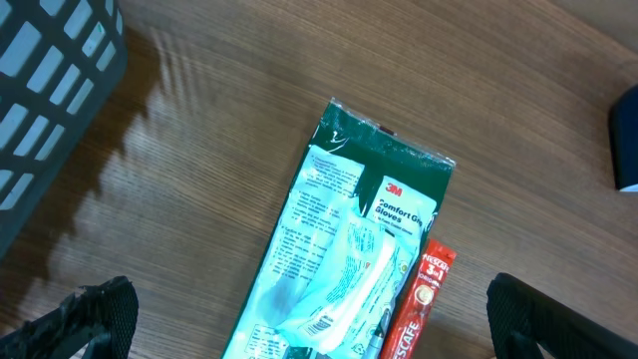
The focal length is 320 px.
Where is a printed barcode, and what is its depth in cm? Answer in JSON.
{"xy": [324, 323], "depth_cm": 24.0}
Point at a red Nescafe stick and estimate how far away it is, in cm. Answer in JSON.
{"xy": [440, 255], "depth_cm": 30.5}
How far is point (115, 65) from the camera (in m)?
0.25
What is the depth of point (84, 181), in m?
0.26
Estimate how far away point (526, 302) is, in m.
0.08
